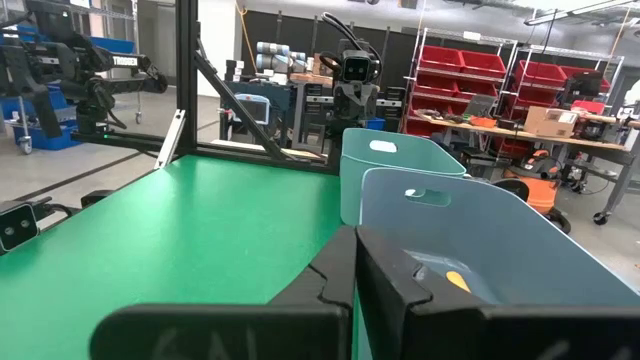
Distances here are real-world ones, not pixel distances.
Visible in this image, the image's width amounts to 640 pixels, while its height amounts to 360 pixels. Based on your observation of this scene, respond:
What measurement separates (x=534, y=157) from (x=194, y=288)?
3.04 metres

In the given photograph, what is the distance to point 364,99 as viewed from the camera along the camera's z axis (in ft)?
1.82

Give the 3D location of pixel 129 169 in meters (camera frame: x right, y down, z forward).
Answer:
(-1.740, -0.108, 2.935)

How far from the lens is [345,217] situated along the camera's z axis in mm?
507

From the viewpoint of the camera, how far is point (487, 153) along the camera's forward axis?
2.90 metres

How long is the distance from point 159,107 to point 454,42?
13.009 feet

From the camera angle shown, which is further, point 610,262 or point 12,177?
point 12,177

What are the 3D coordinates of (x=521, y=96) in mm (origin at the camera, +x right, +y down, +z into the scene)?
(2206, -931, 3533)

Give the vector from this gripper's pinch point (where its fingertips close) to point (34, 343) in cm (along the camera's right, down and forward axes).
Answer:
(-23.5, 10.9, 14.3)

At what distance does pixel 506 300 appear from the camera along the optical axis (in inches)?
13.50

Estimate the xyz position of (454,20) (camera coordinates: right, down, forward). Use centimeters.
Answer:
(164.1, -197.1, 394.6)

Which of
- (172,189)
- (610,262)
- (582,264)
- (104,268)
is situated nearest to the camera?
(582,264)

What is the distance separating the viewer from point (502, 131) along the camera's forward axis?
2.65m

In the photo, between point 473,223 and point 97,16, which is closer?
point 473,223

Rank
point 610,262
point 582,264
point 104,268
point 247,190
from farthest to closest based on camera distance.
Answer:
point 610,262 > point 247,190 > point 104,268 > point 582,264

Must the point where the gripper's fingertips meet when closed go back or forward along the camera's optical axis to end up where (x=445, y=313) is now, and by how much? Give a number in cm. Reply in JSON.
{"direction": "back", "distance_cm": 6.3}

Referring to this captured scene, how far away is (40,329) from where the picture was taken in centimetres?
26.5

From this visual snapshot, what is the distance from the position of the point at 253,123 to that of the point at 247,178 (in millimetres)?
142

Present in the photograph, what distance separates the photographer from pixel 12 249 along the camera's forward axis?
35.1cm

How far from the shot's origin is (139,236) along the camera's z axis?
410mm

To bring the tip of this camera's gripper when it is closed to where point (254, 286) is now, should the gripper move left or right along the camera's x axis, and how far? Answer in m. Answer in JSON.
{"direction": "left", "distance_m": 0.082}

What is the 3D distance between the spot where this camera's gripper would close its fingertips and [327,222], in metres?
0.42

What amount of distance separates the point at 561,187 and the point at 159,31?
519.9cm

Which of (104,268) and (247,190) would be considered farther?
(247,190)

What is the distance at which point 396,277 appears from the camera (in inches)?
2.70

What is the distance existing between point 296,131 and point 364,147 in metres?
2.30

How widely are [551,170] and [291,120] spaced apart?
2.17 metres
